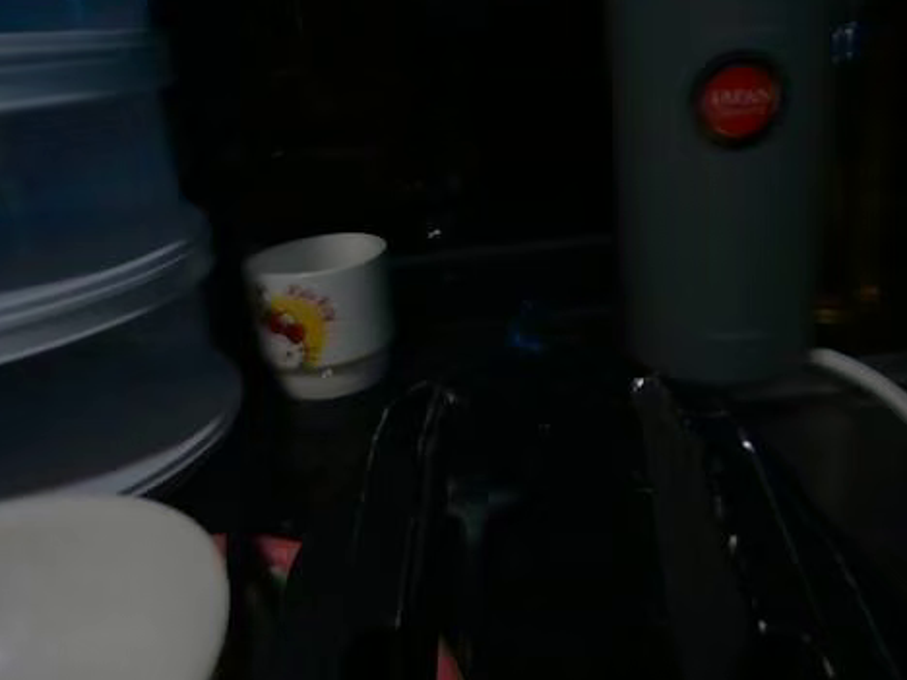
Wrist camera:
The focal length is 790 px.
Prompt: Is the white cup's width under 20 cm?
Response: yes

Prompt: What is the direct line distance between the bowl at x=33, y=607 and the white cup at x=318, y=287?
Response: 23.0 cm

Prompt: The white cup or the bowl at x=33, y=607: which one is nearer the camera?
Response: the bowl

